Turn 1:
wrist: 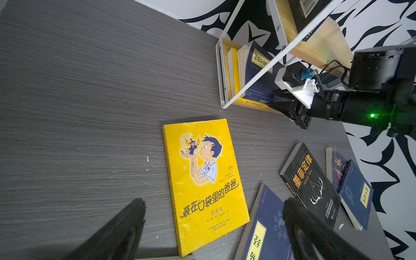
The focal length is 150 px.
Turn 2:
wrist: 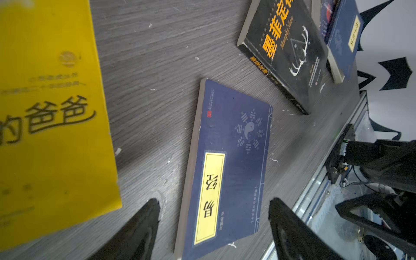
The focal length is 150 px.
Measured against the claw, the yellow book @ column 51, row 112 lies left.
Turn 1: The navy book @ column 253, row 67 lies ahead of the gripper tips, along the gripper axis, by 33cm.
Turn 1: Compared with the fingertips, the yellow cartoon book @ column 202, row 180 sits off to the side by 2cm to the left.
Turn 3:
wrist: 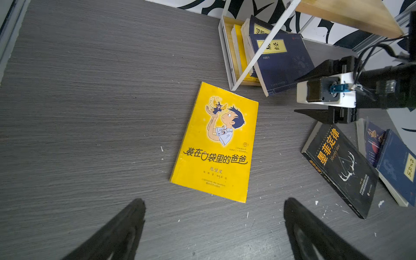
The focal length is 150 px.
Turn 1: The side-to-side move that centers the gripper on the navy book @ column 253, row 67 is 11cm to the right.
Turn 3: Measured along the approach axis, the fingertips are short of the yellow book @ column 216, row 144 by 19cm.
